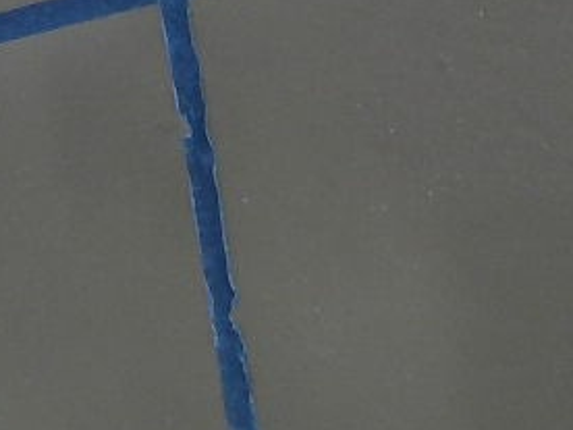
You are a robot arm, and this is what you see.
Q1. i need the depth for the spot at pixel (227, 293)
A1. 29.8 centimeters.

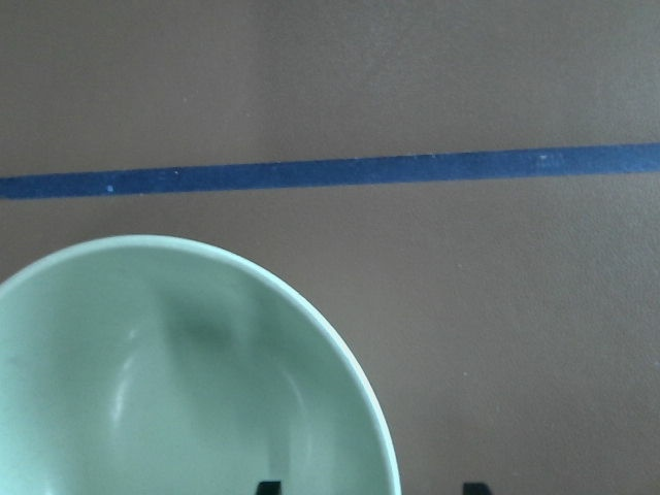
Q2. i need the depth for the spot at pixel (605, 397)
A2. 16.3 centimeters.

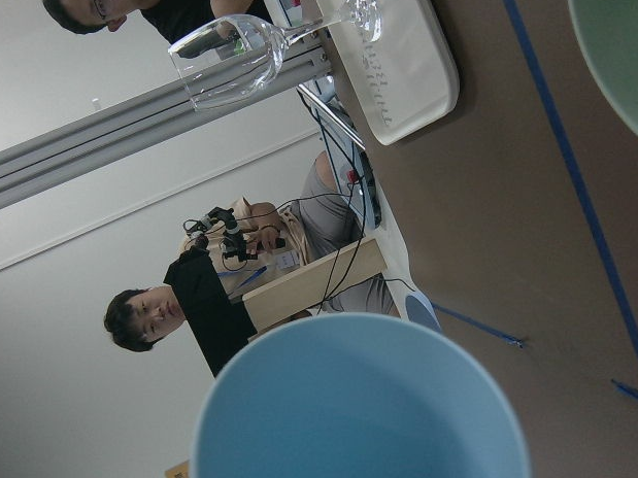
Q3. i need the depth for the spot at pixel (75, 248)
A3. 246.7 centimeters.

